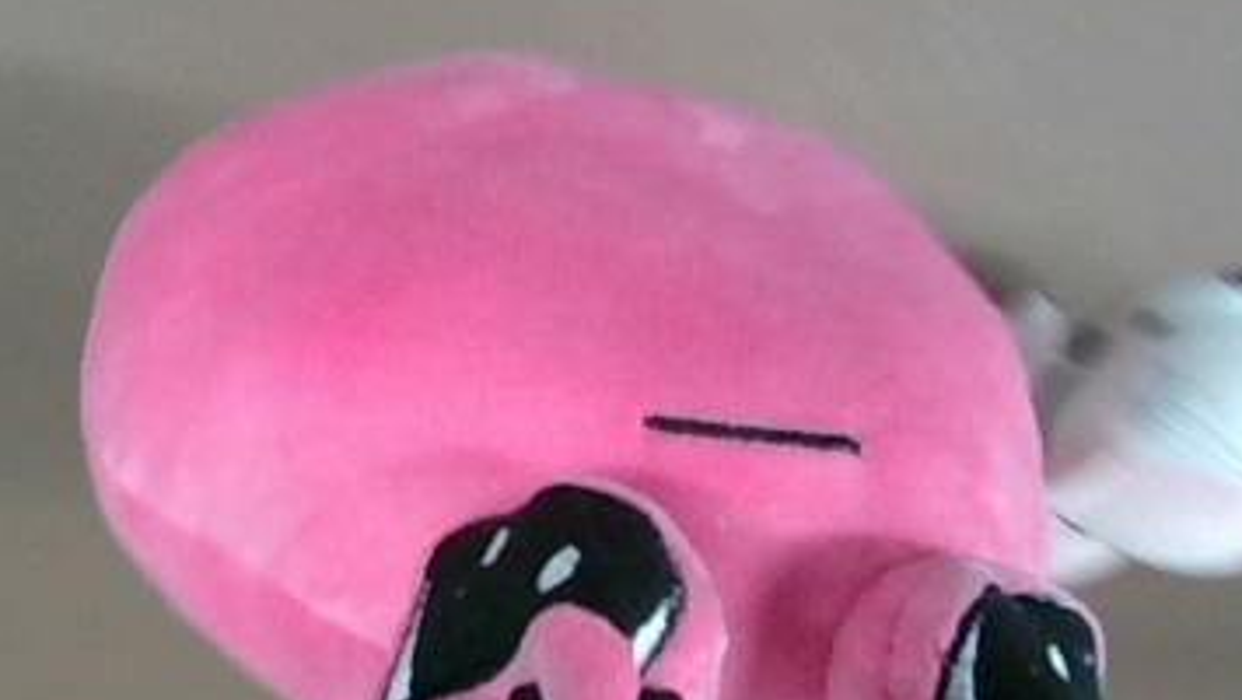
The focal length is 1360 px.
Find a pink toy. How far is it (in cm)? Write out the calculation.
Location: (498, 369)
Edges: (87, 365), (1043, 560)
Apparent size = √((1043 − 87)² + (560 − 365)²) = 976 px
Physical size ≈ 14.8 cm
Depth = focal length × physical size / apparent size = 1360 × 14.8 / 976 = 20.6 cm
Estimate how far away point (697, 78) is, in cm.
56.8
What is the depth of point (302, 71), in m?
0.53
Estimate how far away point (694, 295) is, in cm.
20.4
